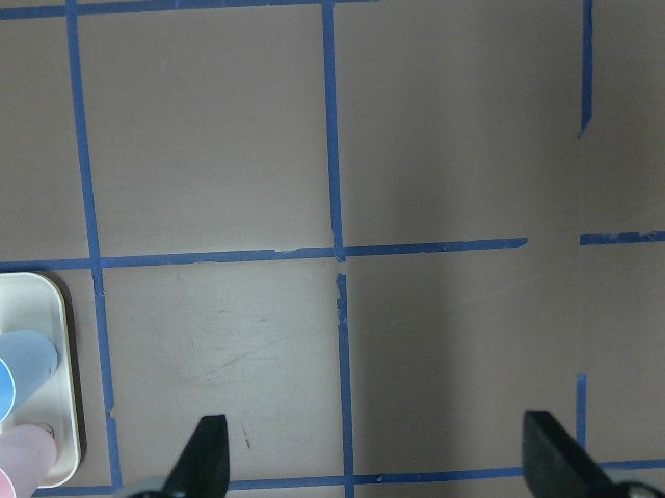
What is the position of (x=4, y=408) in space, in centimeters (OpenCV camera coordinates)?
(-27.6, 13.1, 39.9)

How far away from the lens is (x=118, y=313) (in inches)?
18.88

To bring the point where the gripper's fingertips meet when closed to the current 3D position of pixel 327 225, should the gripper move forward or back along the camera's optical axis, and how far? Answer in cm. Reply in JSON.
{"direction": "forward", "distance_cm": 31.1}

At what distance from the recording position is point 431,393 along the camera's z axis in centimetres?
49.1

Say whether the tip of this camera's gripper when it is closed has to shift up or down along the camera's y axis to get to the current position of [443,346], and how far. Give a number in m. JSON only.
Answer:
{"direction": "down", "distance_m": 0.038}

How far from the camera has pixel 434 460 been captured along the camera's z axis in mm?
498

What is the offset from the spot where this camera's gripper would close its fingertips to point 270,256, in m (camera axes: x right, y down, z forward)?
(-0.076, -0.052, 0.314)

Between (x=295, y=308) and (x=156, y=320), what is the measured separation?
0.139 meters

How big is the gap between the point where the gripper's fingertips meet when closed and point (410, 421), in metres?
0.360

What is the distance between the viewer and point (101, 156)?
46.3 cm

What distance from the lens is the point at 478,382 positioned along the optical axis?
1.606 ft

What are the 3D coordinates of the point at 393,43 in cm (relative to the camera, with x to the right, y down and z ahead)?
(5.4, -19.6, 45.4)

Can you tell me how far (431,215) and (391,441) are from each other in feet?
0.773

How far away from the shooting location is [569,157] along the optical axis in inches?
18.35

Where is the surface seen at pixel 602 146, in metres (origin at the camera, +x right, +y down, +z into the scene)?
(0.258, -0.101, 0.465)

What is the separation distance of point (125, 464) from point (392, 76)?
1.554 ft

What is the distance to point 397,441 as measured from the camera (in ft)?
1.627

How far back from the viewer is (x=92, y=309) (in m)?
0.479

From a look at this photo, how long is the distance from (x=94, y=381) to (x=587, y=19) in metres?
0.597

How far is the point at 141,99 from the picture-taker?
0.457 meters

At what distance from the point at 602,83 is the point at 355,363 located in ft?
1.186

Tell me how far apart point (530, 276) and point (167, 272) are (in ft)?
1.177
